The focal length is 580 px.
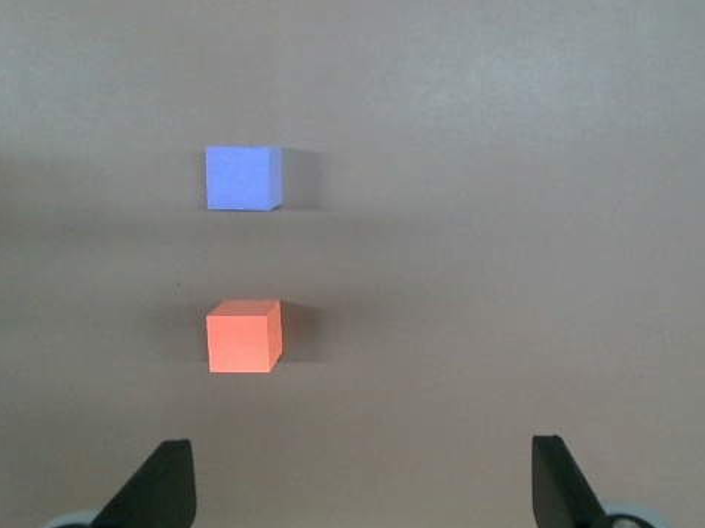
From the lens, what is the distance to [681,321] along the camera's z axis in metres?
0.603

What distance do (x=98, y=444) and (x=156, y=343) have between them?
0.150m

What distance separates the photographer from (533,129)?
575 millimetres

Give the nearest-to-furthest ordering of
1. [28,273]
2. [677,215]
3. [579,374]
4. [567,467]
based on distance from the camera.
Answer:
[567,467] < [677,215] < [579,374] < [28,273]

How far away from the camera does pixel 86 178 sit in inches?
25.15

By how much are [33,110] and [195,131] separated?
0.175 meters

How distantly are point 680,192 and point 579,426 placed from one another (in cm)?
28.4

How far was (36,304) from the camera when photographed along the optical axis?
67.9 cm

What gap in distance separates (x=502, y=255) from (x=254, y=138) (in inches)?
11.47

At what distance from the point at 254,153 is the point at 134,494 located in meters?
0.456

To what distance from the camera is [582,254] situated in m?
0.599

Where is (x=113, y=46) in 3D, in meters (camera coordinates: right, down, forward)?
(-0.246, -0.225, 0.603)

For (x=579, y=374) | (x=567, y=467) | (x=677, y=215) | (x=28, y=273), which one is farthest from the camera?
(x=28, y=273)

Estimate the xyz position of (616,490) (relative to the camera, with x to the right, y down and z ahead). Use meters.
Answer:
(0.309, 0.265, 0.657)

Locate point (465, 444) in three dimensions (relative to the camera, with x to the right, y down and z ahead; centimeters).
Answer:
(13.1, 20.8, 66.4)

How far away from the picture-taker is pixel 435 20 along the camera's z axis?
562 mm

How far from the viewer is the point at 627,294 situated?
60.3cm

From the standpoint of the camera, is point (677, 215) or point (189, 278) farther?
point (189, 278)

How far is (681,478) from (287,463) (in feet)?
1.513

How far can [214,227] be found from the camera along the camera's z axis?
63.6cm

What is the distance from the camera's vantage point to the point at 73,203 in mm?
647

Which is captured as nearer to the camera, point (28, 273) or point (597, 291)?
point (597, 291)

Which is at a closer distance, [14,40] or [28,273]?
[14,40]
